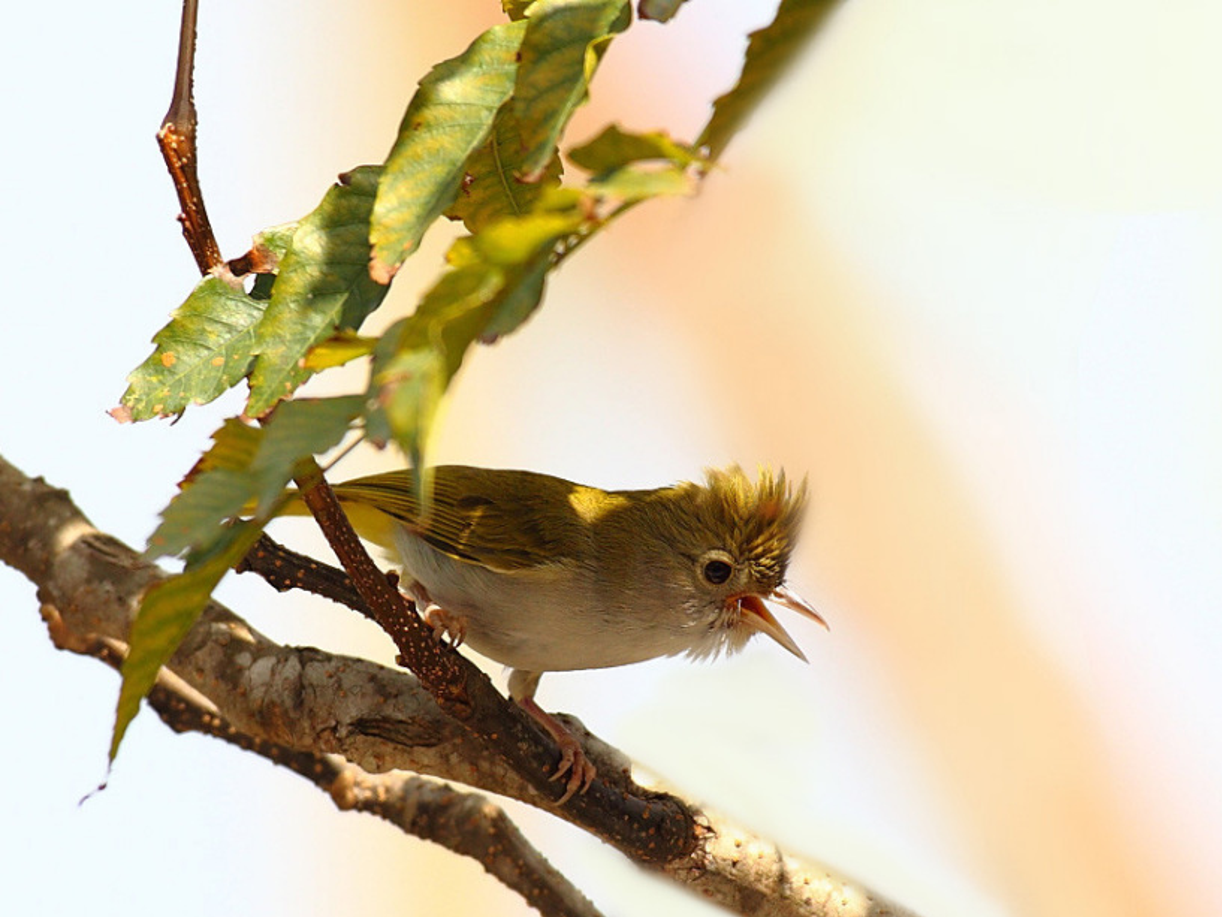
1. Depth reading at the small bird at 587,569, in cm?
about 37.5 cm
